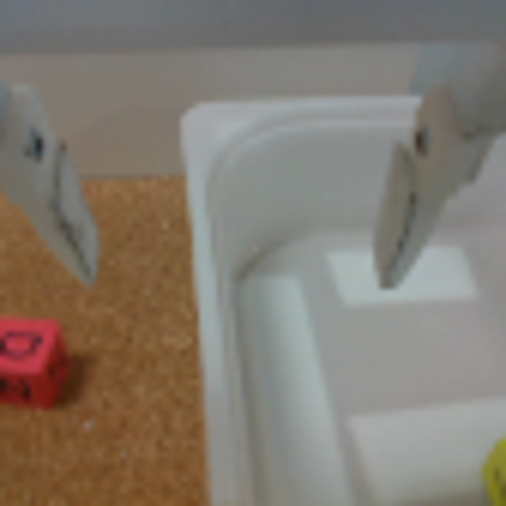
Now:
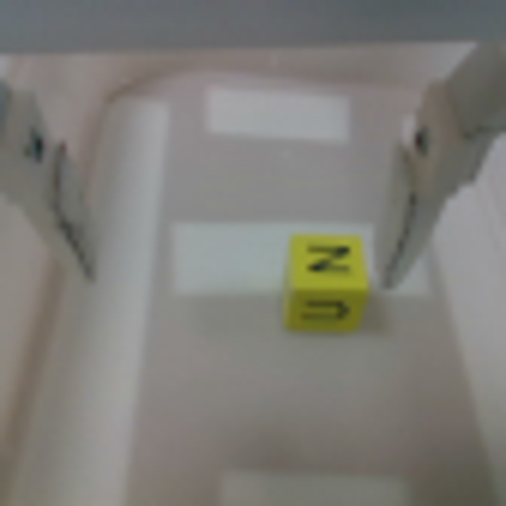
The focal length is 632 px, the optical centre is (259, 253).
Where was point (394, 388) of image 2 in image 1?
out of view
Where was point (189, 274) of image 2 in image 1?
[386, 479]
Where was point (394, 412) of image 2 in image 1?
out of view
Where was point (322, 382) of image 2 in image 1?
out of view
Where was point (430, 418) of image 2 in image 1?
out of view
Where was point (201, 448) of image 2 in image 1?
out of view
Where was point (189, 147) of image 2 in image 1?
[334, 326]
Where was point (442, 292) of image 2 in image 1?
out of view
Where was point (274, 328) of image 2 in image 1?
out of view
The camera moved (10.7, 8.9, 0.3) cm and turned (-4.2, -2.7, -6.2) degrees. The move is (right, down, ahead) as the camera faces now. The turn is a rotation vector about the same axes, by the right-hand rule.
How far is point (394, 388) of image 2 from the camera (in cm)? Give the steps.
In image 1: out of view, so can't triangulate
Depth: about 29.8 cm
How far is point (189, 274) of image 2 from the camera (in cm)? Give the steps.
In image 1: (386, 479)
Lens distortion: small
With the camera's turn undone = (386, 479) rotated by (4.2, 2.7, 6.2) degrees = (391, 444)
Disparity in x = 391 - 189 = 202 px
Pixels from centre = 391 - 259 = 132 px
Depth = (focal length * move right - pixels from centre * move ahead) / disparity = (632 * 10.7 - 132 * 0.3) / 202 = (6762.4 - 39.6) / 202 = 6722.8 / 202 = 33.3 cm
